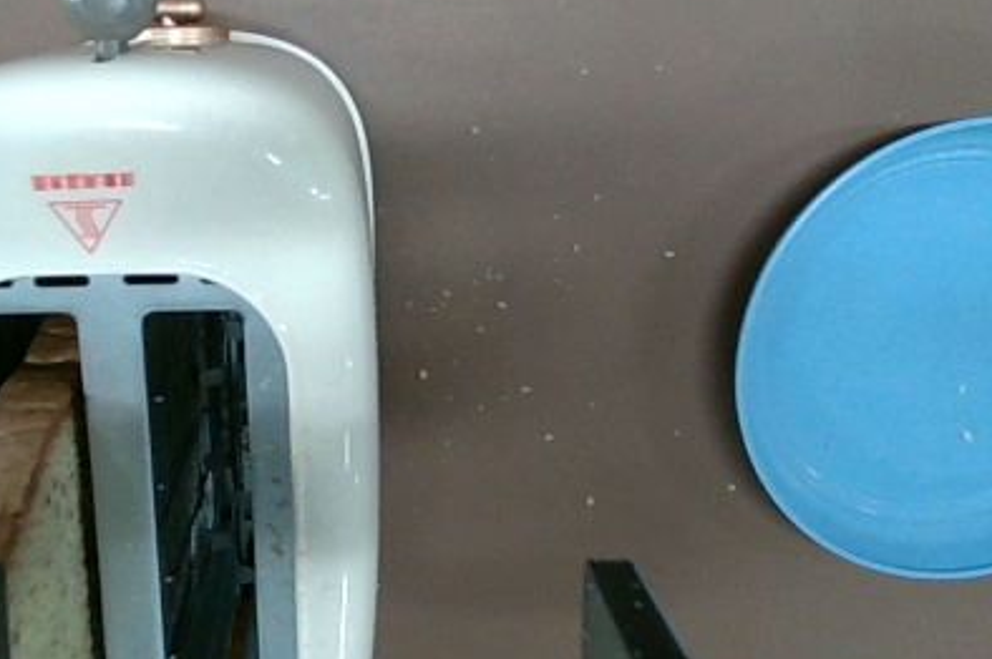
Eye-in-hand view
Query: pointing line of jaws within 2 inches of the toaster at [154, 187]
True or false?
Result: False.
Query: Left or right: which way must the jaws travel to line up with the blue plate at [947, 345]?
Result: Right.
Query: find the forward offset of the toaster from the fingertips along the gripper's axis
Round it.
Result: 3 inches.
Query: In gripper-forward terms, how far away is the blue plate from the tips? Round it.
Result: 10 inches.
